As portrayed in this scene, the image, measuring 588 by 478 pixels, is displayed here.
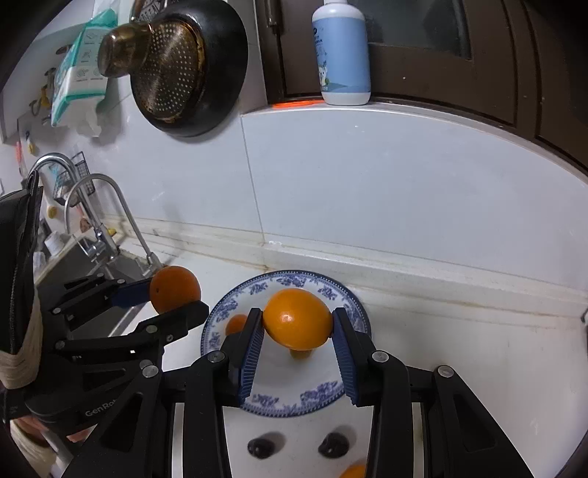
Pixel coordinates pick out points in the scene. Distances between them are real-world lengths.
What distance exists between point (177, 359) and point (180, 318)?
0.613ft

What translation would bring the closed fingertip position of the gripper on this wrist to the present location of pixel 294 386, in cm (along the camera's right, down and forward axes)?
(-0.4, 11.1, 8.9)

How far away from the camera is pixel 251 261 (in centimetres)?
38.5

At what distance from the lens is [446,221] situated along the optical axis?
23.0 centimetres

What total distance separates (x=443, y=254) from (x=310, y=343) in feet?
0.810

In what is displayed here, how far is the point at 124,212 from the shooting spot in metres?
0.503

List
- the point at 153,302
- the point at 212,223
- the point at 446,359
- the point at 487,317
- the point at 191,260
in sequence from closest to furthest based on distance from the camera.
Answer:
the point at 153,302
the point at 446,359
the point at 487,317
the point at 212,223
the point at 191,260

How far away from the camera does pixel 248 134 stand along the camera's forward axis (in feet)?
0.830

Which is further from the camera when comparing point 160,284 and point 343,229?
point 343,229

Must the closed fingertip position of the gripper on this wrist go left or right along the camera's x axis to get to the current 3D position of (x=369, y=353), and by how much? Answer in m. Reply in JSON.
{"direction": "right", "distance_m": 0.027}

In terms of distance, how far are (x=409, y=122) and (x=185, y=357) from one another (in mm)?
387

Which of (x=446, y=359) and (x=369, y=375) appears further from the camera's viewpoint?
(x=446, y=359)

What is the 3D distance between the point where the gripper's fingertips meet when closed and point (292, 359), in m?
0.149

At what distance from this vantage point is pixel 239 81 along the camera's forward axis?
0.197m

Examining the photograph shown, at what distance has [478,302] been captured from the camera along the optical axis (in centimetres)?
25.8

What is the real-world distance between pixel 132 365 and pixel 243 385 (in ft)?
0.186

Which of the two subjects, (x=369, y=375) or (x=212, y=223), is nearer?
(x=369, y=375)

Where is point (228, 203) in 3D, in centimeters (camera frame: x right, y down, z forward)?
(-10.9, -7.8, 34.1)

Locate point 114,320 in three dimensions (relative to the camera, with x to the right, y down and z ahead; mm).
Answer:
(-356, 131, 316)

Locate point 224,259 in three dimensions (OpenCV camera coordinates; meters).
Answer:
(-0.137, 0.014, 0.410)

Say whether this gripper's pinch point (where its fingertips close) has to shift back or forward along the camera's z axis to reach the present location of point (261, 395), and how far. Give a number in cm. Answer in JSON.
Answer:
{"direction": "forward", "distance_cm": 7.9}

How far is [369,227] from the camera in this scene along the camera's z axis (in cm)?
27.9

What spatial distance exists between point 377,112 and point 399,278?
8.46 inches

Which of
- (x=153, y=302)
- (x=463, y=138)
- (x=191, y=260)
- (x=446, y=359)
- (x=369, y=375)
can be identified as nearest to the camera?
(x=369, y=375)

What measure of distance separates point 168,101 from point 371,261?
1.160 ft

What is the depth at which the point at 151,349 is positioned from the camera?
91mm

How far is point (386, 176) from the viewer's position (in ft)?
0.751
